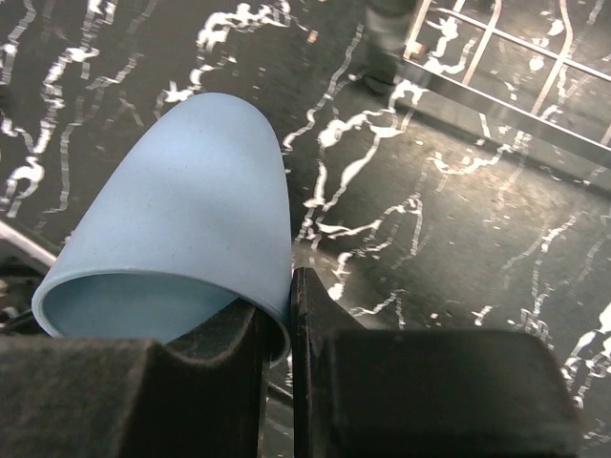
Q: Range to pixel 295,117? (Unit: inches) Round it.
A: 10 inches
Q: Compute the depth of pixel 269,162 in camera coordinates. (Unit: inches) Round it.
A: 6 inches
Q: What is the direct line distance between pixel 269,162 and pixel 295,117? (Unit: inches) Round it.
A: 5 inches
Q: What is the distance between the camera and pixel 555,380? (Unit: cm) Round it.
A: 3 centimetres
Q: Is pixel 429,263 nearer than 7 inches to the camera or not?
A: Nope
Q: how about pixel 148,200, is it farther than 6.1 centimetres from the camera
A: Yep
